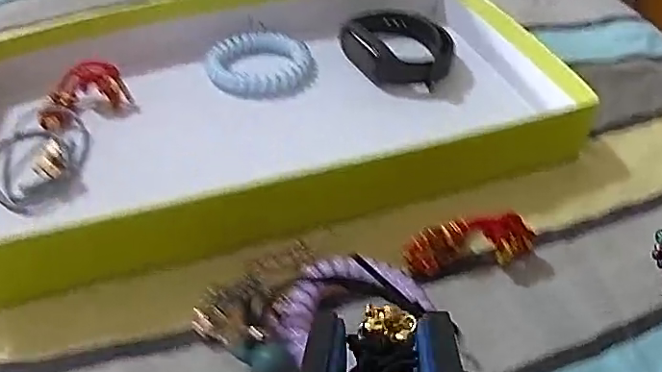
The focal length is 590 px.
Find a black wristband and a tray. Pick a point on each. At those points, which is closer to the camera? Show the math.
Black wristband: at (362, 35), depth ~ 29.6 cm
Tray: at (201, 174), depth ~ 23.8 cm
Comparison: 23.8 < 29.6
Closer: tray
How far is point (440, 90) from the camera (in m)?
0.30
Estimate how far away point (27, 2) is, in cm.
34.8
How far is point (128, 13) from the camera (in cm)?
28.4
